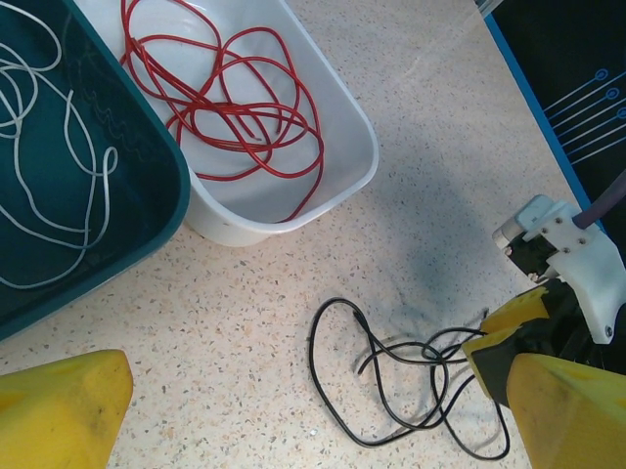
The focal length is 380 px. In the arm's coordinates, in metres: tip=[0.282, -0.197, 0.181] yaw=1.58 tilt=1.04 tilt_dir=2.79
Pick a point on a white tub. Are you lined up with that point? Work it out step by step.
White tub: pixel (344, 147)
Going straight down, the gripper lands at: (173, 402)
Error right in the picture ≈ 0.099 m
Error up in the picture ≈ 0.200 m
Picture right, in the arm's axes = (cos(yaw), sin(yaw)) = (cos(1.58), sin(1.58)) = (-0.009, 1.000)
Picture up, in the arm's axes = (-sin(yaw), cos(yaw)) = (-1.000, -0.009)
Move = error right × picture right + error up × picture up = 0.099 × (-0.009, 1.000) + 0.200 × (-1.000, -0.009) = (-0.201, 0.097) m
New position = tip + move = (0.282, -0.197) + (-0.201, 0.097) = (0.081, -0.100) m
Length of the move = √((-0.201)² + 0.097²) = 0.223 m
Lined up (within 0.02 m)? 0.223 ≥ 0.02, so no
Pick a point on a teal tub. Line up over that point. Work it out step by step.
Teal tub: pixel (147, 210)
Going straight down, the gripper lands at: (173, 402)
Error right in the picture ≈ -0.038 m
Error up in the picture ≈ 0.112 m
Picture right, in the arm's axes = (cos(yaw), sin(yaw)) = (cos(1.58), sin(1.58)) = (-0.009, 1.000)
Picture up, in the arm's axes = (-sin(yaw), cos(yaw)) = (-1.000, -0.009)
Move = error right × picture right + error up × picture up = -0.038 × (-0.009, 1.000) + 0.112 × (-1.000, -0.009) = (-0.112, -0.039) m
New position = tip + move = (0.282, -0.197) + (-0.112, -0.039) = (0.170, -0.236) m
Length of the move = √((-0.112)² + (-0.039)²) = 0.119 m
Lined up before the move (within 0.02 m)? 0.119 ≥ 0.02, so no
